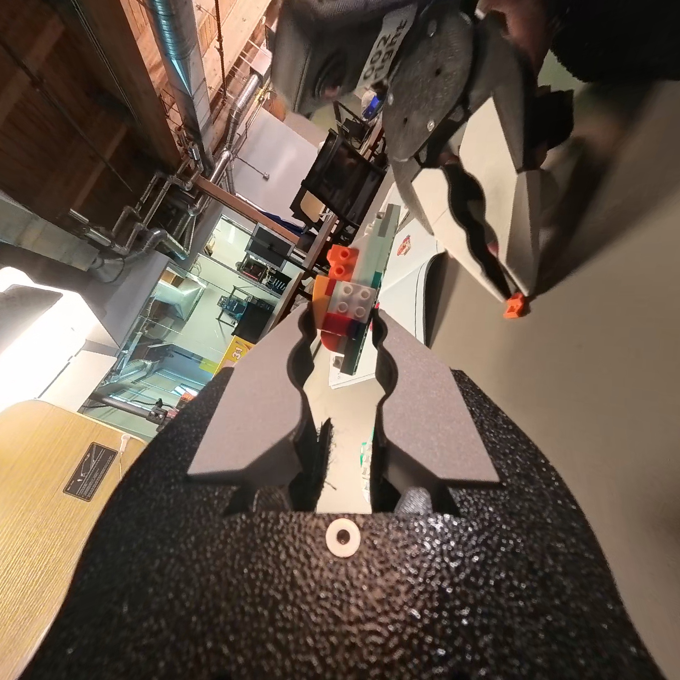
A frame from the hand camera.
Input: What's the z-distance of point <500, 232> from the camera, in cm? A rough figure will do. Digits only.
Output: 16
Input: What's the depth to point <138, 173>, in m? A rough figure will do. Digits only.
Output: 4.23
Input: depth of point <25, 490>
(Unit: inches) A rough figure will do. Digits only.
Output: 15
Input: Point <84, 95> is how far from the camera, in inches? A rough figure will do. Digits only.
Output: 119
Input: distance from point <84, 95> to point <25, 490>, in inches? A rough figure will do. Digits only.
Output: 176
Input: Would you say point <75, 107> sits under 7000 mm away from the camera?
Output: yes
